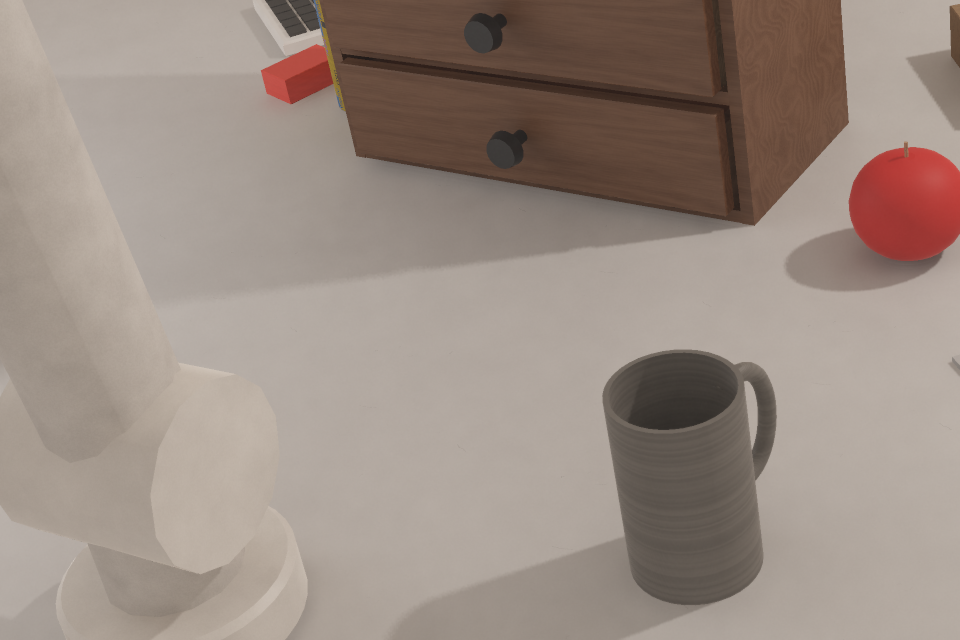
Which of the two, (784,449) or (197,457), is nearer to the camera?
(197,457)

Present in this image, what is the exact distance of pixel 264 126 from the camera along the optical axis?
1469 millimetres

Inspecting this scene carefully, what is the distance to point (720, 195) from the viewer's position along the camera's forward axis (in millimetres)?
1189

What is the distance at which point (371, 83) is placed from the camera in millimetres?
1322

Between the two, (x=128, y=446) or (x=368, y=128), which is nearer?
(x=128, y=446)

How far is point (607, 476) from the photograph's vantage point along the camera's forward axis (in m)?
1.00

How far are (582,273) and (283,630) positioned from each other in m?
0.37

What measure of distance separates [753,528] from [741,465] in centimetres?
4.5

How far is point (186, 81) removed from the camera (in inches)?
62.06

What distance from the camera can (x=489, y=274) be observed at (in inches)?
47.57

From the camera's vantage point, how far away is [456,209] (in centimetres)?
129.3

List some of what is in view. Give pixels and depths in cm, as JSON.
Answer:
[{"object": "mug", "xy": [689, 471], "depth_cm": 85.4}]

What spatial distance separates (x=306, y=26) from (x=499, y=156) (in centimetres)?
41.9

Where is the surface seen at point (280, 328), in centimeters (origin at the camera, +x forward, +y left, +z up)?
(119.6, 13.6, -0.6)

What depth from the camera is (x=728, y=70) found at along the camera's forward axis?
1.14 meters

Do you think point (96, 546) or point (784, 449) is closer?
point (96, 546)

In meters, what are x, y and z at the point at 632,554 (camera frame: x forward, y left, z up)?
(0.910, -0.079, -0.121)

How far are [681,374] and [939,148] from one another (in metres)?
0.43
